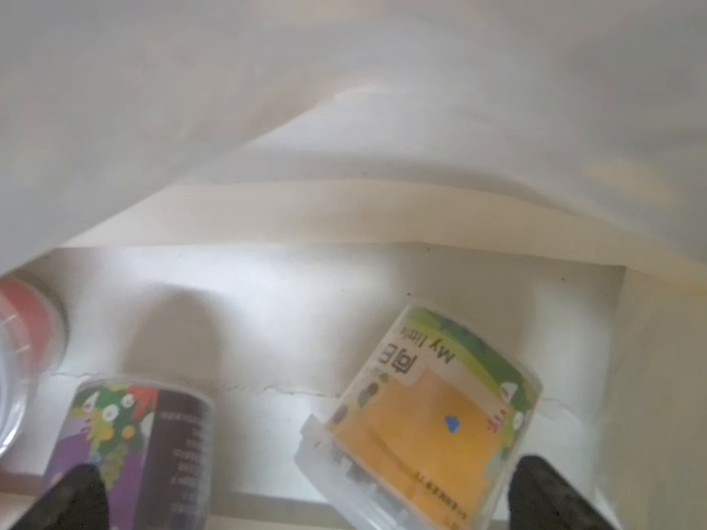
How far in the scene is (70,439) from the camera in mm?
167

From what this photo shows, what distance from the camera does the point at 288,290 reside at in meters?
0.223

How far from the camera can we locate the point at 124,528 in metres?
0.154

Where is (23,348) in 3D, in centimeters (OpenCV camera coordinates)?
(-11.7, 2.7, 17.0)

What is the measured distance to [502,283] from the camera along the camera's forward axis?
0.223 m

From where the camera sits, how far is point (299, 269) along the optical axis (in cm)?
22.4

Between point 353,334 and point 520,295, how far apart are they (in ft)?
0.238

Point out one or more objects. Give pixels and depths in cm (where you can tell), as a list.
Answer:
- orange-labelled jar (430, 438)
- purple-labelled jar (160, 456): 16.4 cm

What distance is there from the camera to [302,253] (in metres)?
0.224

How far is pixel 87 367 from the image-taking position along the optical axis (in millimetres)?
221

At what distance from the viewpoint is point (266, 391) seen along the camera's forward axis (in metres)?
0.220

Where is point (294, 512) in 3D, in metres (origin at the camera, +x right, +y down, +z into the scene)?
(-0.026, 0.093, 0.216)

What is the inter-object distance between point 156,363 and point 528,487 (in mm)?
172
